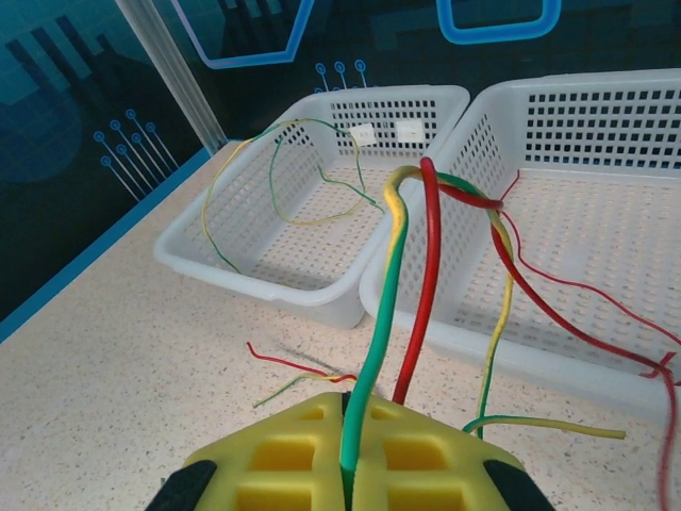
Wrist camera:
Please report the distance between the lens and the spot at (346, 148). About 25.0 in.
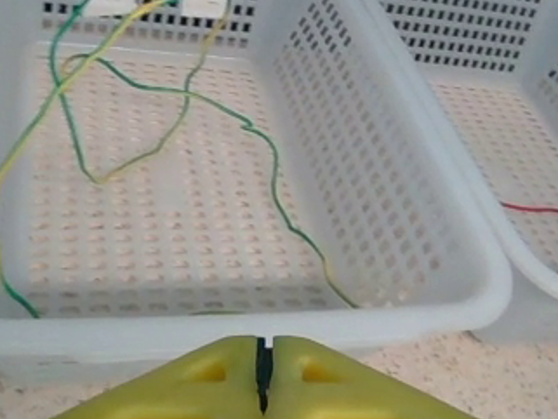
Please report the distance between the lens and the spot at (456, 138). About 15.3 in.
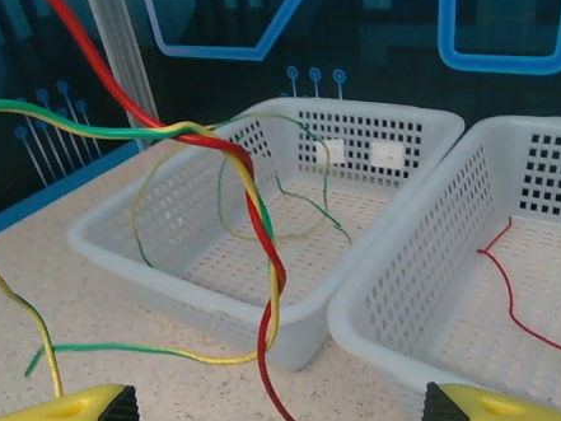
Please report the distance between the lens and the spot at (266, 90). About 28.5 in.
